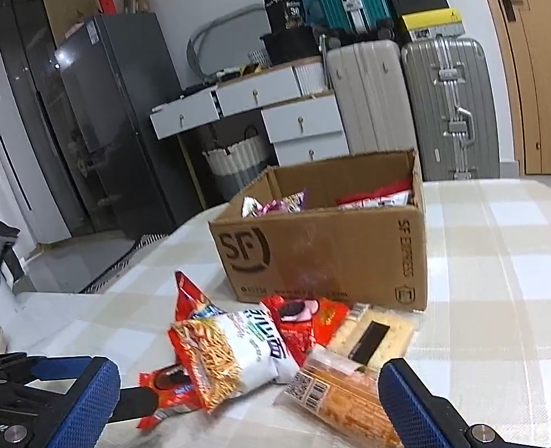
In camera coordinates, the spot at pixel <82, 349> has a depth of 15.6 in.
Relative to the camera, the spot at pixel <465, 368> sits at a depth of 9.2 in.
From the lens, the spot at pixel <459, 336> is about 10.5 in away.
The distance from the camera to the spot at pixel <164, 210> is 87.8 in.
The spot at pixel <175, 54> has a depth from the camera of 88.4 in.
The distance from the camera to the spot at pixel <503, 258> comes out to 13.6 in.
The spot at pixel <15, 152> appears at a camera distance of 106.5 in.
